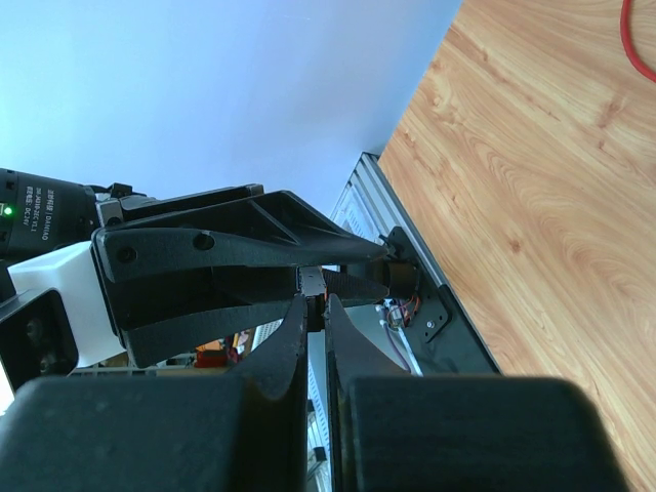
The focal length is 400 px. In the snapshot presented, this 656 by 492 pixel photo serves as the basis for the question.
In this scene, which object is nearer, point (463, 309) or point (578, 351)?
point (578, 351)

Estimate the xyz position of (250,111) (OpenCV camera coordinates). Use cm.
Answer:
(-12.9, -23.5, 70.1)

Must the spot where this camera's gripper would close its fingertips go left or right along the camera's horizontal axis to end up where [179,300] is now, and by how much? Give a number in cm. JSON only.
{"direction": "left", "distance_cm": 7.1}

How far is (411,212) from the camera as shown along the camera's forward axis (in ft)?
2.206

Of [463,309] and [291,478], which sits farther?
[463,309]

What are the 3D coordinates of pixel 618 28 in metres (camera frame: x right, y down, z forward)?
(0.296, -0.217, 0.394)

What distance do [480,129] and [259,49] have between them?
0.363 metres

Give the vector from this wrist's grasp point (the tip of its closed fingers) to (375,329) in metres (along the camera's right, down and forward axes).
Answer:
(0.097, 0.137, 0.586)

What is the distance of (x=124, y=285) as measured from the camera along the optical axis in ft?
0.602

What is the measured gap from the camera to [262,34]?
0.617 metres

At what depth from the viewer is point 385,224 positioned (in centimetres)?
73.5

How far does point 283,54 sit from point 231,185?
0.895ft

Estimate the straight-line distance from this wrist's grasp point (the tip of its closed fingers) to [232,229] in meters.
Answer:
0.079

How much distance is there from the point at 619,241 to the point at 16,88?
800mm

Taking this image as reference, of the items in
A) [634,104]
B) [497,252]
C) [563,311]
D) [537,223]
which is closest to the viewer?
[634,104]

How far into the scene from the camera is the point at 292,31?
2.048 ft

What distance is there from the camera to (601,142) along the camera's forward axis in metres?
0.401

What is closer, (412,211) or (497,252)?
(497,252)

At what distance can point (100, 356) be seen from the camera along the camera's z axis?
18.9cm

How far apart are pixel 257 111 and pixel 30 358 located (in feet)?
2.020

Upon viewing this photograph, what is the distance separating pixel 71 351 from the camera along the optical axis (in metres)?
0.181

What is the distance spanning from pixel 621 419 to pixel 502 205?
0.259 metres

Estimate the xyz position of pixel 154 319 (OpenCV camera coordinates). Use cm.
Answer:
(-8.0, 3.6, 18.8)

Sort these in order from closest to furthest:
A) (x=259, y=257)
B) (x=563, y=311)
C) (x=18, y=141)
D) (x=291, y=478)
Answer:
(x=291, y=478)
(x=259, y=257)
(x=563, y=311)
(x=18, y=141)

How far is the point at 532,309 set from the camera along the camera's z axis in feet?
1.491

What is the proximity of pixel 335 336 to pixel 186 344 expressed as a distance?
11.9 cm

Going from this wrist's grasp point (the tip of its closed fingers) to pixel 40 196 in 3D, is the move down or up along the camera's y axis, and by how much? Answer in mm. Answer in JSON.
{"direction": "up", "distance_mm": 47}
